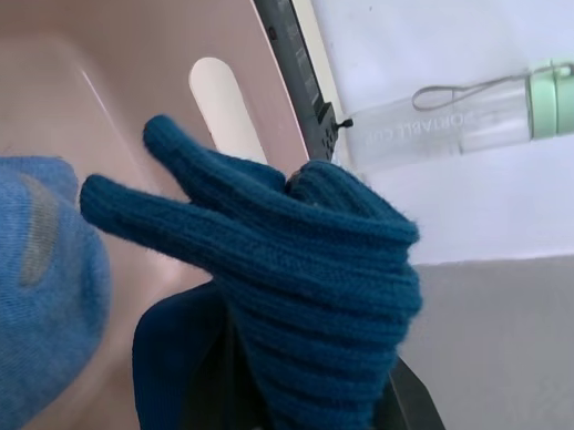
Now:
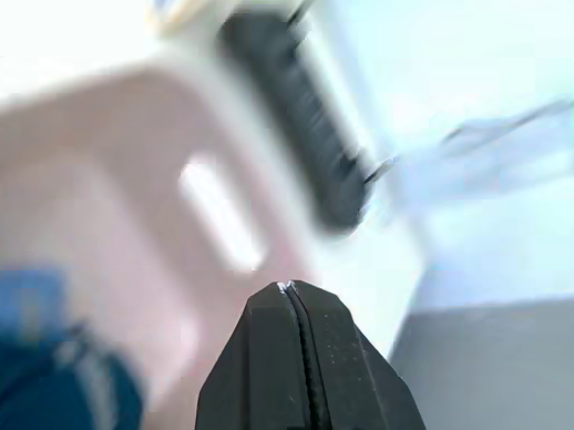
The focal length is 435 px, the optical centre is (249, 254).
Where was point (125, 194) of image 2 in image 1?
[127, 92]
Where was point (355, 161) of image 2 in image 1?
[329, 105]
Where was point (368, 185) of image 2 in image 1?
[338, 131]
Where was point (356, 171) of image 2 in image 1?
[330, 115]
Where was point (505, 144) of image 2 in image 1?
[468, 106]
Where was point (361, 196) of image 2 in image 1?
[333, 142]
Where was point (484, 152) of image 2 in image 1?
[448, 111]
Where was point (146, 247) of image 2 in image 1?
[140, 156]
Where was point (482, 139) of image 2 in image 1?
[448, 98]
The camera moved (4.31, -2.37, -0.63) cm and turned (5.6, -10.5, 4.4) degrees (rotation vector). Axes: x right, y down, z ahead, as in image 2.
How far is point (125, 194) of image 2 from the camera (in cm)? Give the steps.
In image 1: (127, 92)
Lens distortion: small
Without the rotation = (127, 92) rotated by (-5.6, 10.5, -4.4) degrees = (202, 150)
Shift in x = 202 − 125 = 77 px
Pixels from centre = 202 − 249 = -47 px
Depth = (focal length × move right − pixels from centre × move ahead) / shift = (435 × 4.31 − (-47) × (-0.63)) / 77 = (1874.85 − 29.61) / 77 = 1845.24 / 77 = 24.0 cm
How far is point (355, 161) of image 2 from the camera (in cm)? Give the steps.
In image 1: (329, 105)
Lens distortion: small
Without the rotation = (329, 105) rotated by (-5.6, 10.5, -4.4) degrees = (401, 136)
Shift in x = 401 − 355 = 46 px
Pixels from centre = 401 − 249 = 152 px
Depth = (focal length × move right − pixels from centre × move ahead) / shift = (435 × 4.31 − 152 × (-0.63)) / 46 = (1874.85 − (-95.76)) / 46 = 1970.61 / 46 = 42.8 cm
